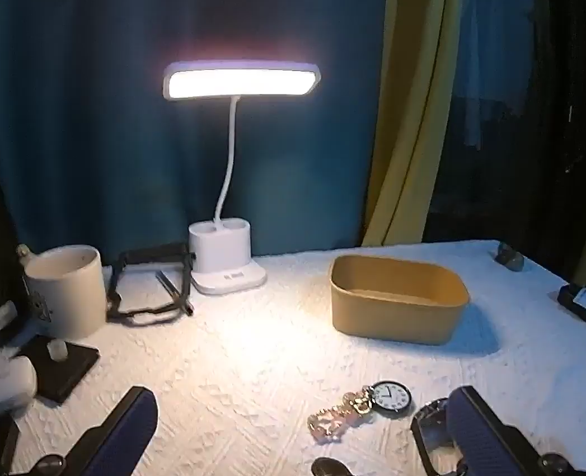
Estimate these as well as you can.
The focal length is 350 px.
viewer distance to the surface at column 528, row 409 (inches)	10
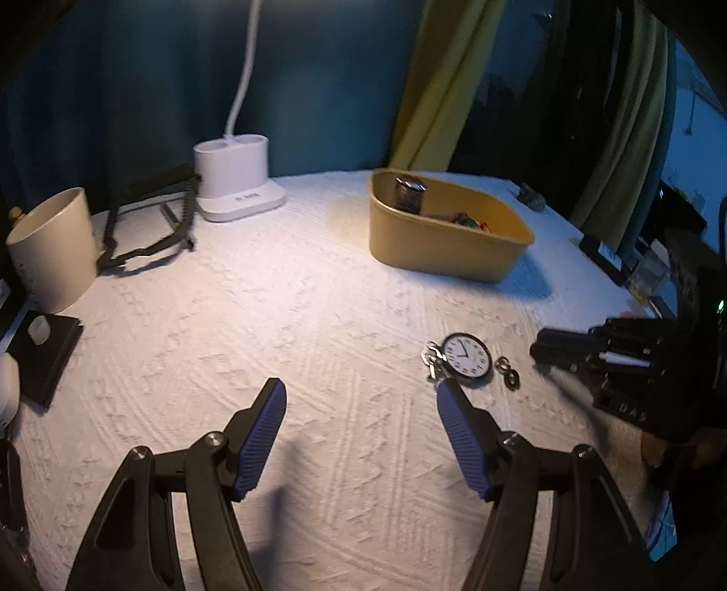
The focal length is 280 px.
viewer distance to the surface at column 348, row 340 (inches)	7
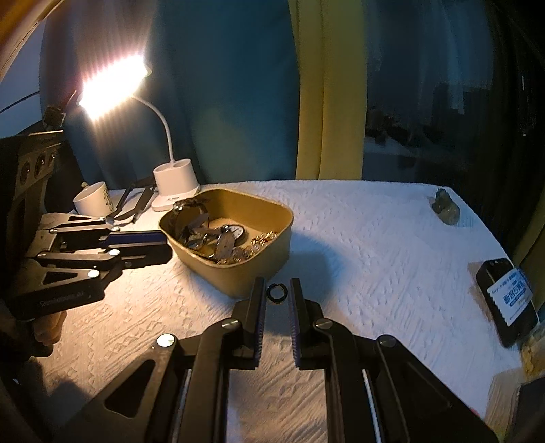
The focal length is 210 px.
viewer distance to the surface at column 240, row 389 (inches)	5
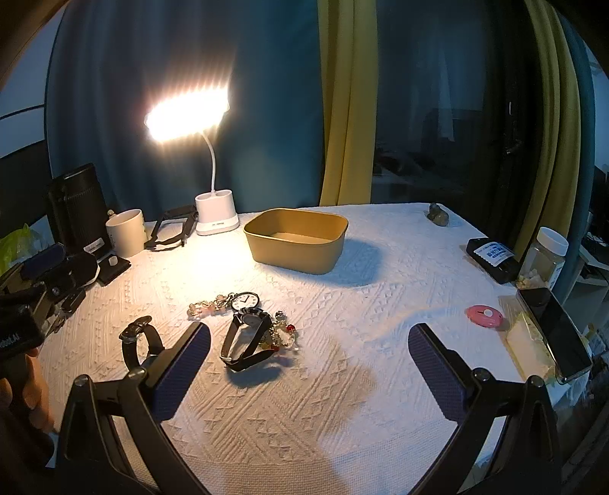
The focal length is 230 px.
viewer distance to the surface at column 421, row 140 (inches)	31
